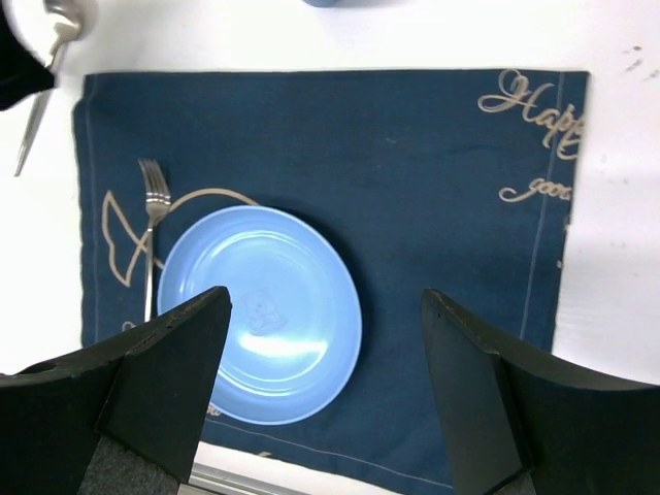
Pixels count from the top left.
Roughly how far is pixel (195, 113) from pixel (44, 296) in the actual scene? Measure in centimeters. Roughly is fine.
29 centimeters

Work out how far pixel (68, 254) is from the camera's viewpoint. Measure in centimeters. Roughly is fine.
44 centimeters

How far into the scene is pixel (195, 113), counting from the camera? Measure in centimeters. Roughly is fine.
38 centimeters

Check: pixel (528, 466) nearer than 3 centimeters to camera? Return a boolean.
false

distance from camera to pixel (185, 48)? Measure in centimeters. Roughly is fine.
38 centimeters

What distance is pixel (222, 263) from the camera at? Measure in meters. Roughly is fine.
0.38 meters

